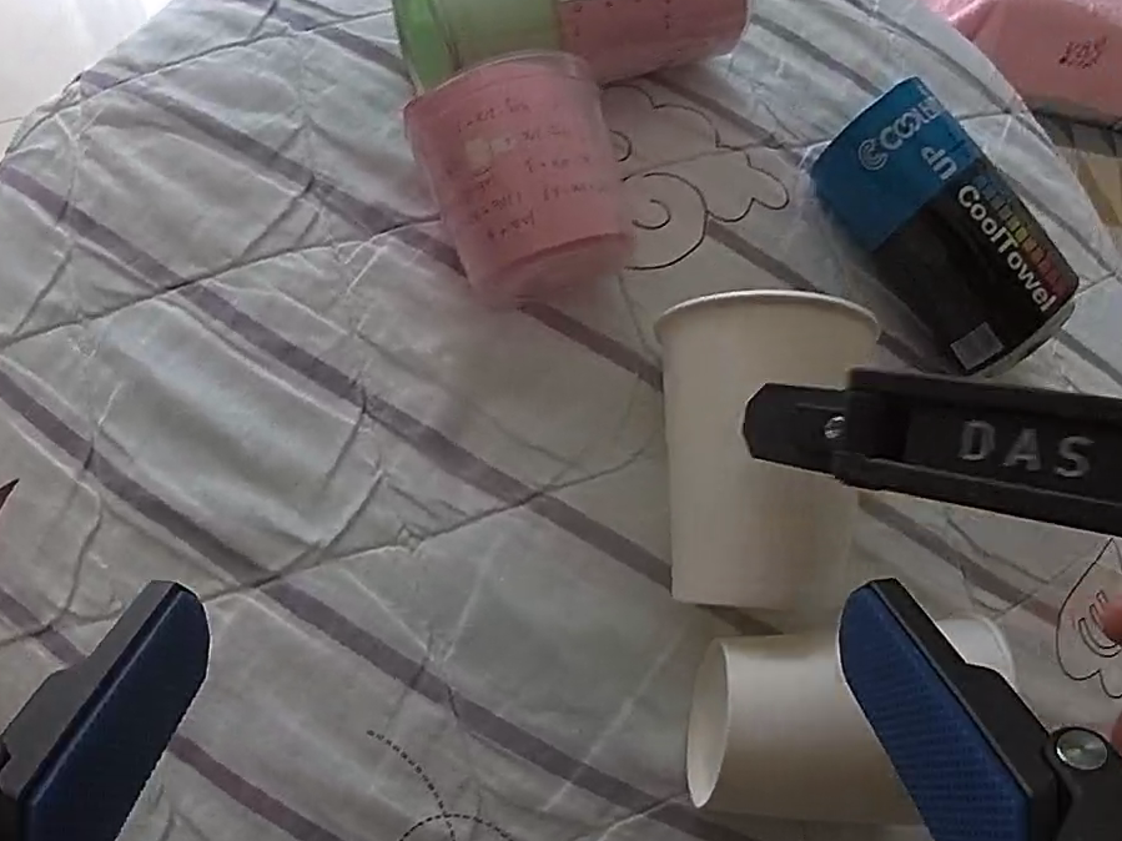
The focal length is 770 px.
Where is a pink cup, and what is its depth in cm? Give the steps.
Pixel: (511, 144)
Opposite edges: (438, 207), (611, 144)
Apparent size = sqrt((611 - 438)**2 + (207 - 144)**2) = 184 px
Actual size ~ 6.0 cm
Distance = focal length * actual size / apparent size = 770 * 6.0 / 184 = 25.1 cm
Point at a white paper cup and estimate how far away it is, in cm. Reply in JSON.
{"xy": [781, 741], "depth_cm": 18.0}
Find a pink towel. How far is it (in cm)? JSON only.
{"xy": [1051, 20], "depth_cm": 67.7}
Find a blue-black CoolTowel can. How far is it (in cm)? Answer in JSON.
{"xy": [906, 184], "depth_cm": 25.6}
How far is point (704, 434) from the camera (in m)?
0.22
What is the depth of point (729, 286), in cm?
28.4
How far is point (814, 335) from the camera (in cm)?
21.0
